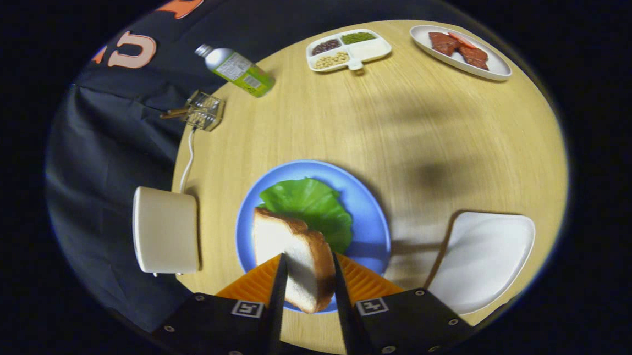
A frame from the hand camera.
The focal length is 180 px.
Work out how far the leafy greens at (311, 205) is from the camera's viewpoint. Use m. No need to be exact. 0.20 metres
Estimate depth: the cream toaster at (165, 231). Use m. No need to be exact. 0.27 metres
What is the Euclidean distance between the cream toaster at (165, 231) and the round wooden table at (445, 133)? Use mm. 517 millimetres
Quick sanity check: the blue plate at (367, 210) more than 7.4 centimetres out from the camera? yep
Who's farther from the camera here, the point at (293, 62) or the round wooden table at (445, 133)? the point at (293, 62)
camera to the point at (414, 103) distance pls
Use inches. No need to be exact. 7 inches
